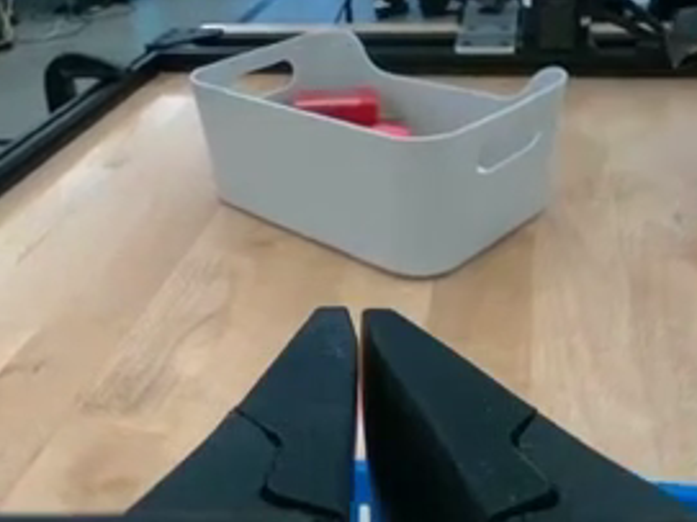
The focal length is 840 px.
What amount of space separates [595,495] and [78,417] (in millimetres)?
323

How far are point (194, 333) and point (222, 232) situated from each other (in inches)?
4.10

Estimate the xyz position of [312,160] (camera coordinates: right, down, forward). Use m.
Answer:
(-0.020, -0.054, 0.442)

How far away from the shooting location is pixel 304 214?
46.9 centimetres

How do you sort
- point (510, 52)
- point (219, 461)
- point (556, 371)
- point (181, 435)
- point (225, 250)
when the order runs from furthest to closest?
point (510, 52) > point (225, 250) > point (556, 371) > point (181, 435) > point (219, 461)

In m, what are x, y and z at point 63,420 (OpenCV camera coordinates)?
(-0.123, 0.068, 0.354)

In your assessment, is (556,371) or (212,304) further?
(212,304)

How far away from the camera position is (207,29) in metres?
0.842

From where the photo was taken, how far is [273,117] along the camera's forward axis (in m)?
0.448

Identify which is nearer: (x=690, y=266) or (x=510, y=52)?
(x=690, y=266)

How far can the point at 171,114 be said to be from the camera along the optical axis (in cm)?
67.8

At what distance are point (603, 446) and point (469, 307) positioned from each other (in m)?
0.105

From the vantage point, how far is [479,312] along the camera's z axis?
41.4 cm

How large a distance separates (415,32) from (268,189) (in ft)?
1.257

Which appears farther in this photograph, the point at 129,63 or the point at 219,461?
the point at 129,63

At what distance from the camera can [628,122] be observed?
62.1 centimetres

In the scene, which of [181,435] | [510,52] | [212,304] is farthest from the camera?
[510,52]

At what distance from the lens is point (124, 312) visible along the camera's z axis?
0.424 metres

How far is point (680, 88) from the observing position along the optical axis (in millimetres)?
677

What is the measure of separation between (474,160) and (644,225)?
0.421ft

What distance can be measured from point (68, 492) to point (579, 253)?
0.941ft

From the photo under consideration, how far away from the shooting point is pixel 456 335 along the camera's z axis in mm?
398

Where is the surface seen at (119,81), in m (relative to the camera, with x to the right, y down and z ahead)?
(-0.204, -0.160, 0.716)
